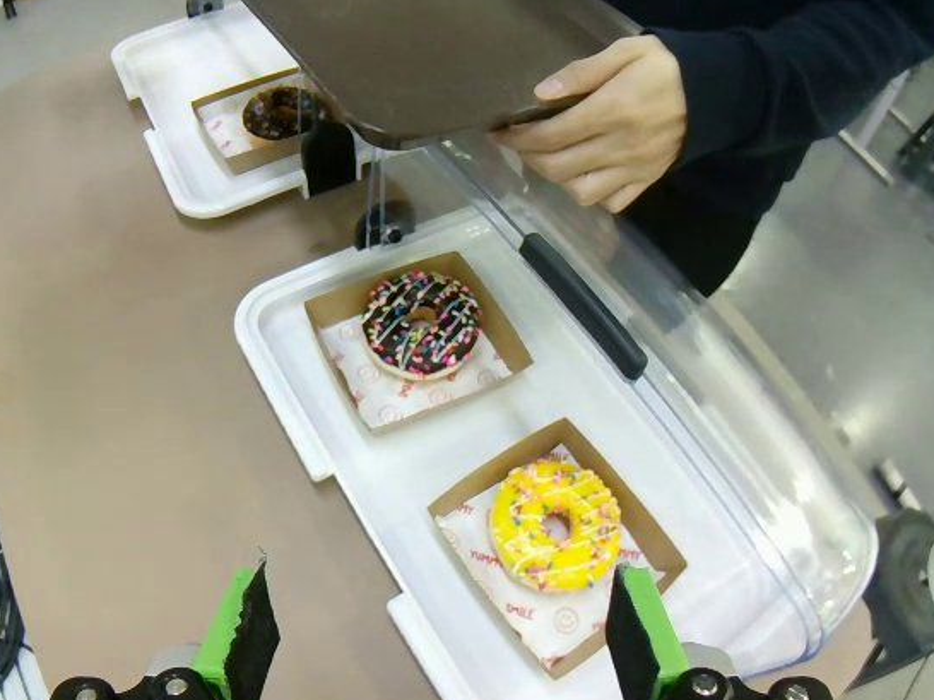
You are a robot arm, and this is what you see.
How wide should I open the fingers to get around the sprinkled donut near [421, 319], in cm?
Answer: ~9.0 cm
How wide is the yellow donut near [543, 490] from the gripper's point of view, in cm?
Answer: ~9.0 cm
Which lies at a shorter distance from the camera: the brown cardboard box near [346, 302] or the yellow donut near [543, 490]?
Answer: the yellow donut
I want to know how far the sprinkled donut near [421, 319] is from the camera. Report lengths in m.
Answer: ~0.480 m
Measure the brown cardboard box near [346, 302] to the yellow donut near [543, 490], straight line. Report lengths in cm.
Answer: ~22.0 cm
